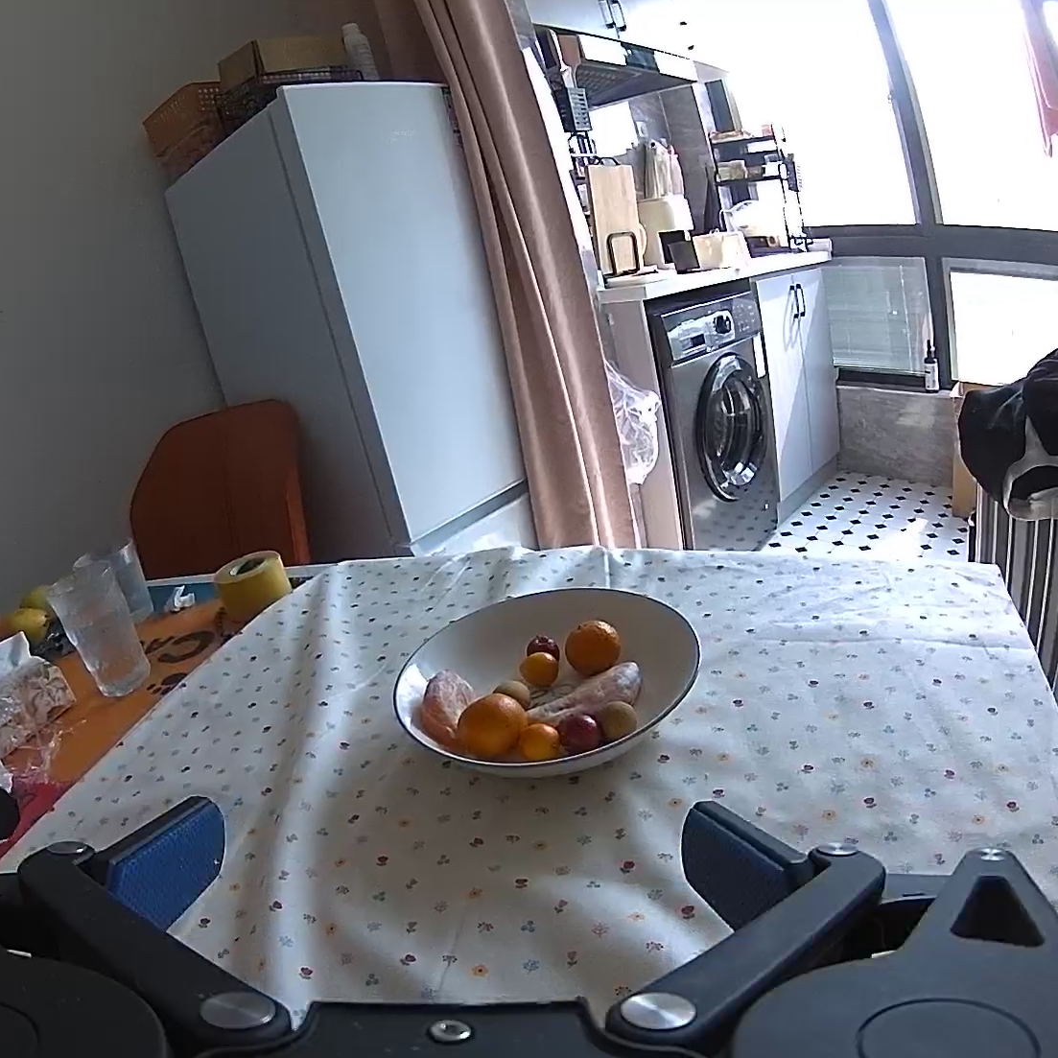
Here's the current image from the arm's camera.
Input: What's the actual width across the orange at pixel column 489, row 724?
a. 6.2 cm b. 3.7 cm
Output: b
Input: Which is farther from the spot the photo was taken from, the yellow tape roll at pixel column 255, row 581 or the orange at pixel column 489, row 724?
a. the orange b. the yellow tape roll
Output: b
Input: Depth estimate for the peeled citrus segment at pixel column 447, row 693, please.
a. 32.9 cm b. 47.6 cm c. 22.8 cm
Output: b
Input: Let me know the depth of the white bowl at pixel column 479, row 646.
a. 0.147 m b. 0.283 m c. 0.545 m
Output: c
